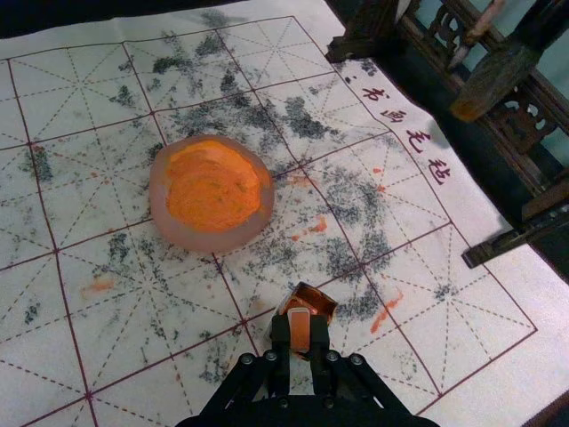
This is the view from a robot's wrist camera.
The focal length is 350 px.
**Question:** In this picture, how far from the camera is the orange-and-white block near (300, 328)?
Options: 3 inches | 6 inches | 1 inch
**Answer:** 6 inches

**Question:** Let me know the depth of the round dish near (211, 241).
Options: 10 inches | 15 inches | 24 inches
**Answer:** 10 inches

**Question:** Tell me how far it is between point (153, 335) and the round dish near (211, 241). (in inches) Round it.
**Answer:** 3 inches

**Question:** The orange-and-white block near (300, 328) to point (448, 97), how far?
Options: 13 inches | 7 inches | 4 inches
**Answer:** 13 inches

**Question:** depth of point (448, 97)
Options: 7 inches | 15 inches
**Answer:** 15 inches

